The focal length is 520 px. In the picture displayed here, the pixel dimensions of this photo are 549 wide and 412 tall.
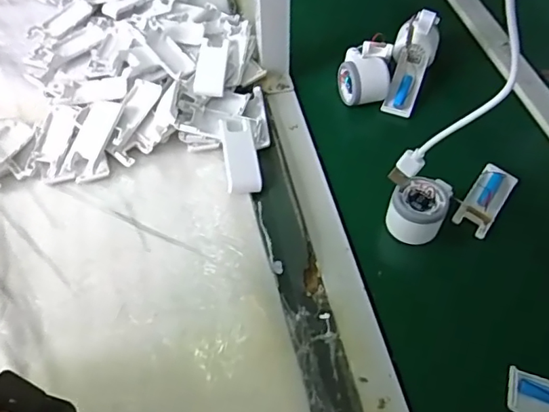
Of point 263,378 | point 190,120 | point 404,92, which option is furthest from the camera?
point 404,92

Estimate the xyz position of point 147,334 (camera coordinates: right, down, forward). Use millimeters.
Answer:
(-122, 124, 504)

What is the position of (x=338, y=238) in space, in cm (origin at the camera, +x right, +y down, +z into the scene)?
(7.1, 3.7, 58.3)

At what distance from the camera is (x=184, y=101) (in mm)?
646

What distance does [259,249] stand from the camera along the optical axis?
567 millimetres

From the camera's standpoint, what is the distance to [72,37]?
74.6 cm

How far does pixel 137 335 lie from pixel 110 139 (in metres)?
0.254

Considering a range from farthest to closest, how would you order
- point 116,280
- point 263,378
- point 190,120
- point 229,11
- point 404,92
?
1. point 229,11
2. point 404,92
3. point 190,120
4. point 116,280
5. point 263,378

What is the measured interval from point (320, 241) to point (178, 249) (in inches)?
6.13

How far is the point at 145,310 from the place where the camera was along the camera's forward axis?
0.522m

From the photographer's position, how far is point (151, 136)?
0.621 meters

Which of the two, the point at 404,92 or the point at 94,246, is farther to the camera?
the point at 404,92

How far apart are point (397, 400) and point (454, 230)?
0.210 m

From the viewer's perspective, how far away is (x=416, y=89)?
0.711 m

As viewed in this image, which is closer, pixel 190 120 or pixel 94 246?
pixel 94 246

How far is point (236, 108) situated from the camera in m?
0.672

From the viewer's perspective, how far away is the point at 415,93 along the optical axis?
2.343 feet

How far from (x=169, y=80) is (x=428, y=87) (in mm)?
360

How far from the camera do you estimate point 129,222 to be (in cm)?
59.2

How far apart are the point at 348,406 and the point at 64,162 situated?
0.423 meters

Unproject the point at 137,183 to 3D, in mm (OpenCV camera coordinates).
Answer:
(-164, -27, 626)

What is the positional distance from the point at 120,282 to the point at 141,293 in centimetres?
2.9

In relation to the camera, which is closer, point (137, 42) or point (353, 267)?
point (353, 267)
